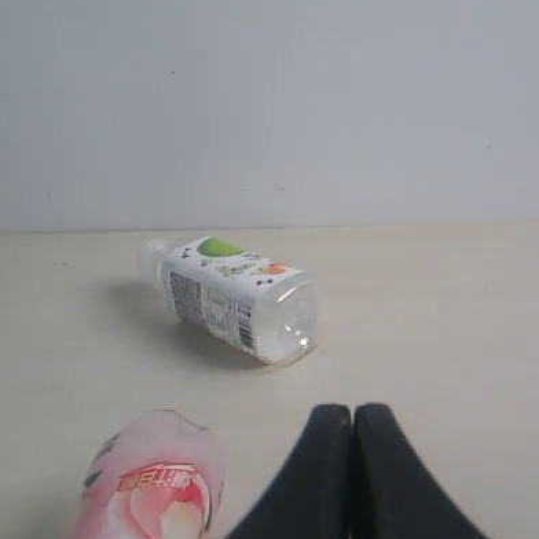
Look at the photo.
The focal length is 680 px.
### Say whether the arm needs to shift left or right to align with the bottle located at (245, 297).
Left.

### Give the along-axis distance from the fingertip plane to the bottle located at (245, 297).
327 mm.

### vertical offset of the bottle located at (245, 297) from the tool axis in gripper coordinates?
Down by 110 mm.

